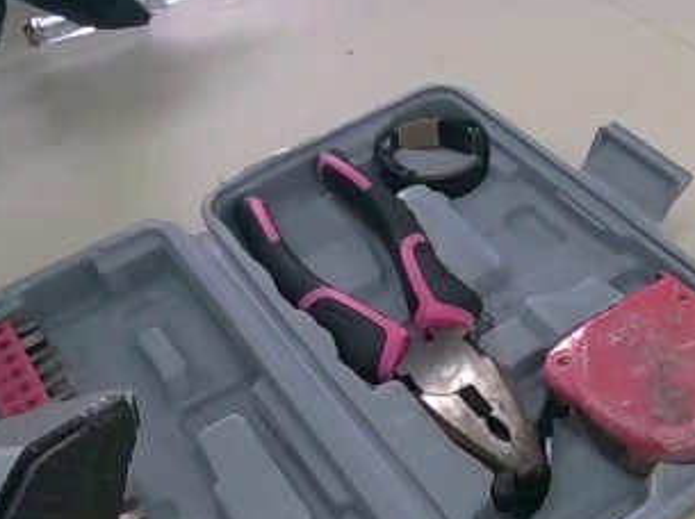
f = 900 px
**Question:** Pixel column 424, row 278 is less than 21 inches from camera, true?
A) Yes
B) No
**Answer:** A

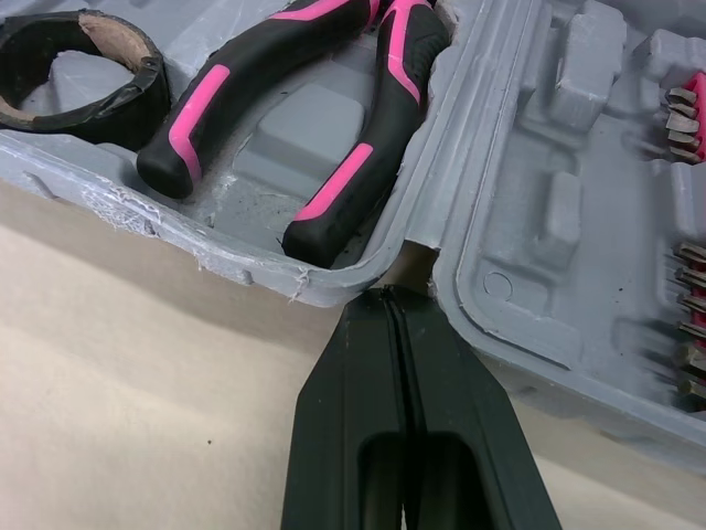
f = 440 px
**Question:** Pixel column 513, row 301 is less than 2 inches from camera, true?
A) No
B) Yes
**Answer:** A

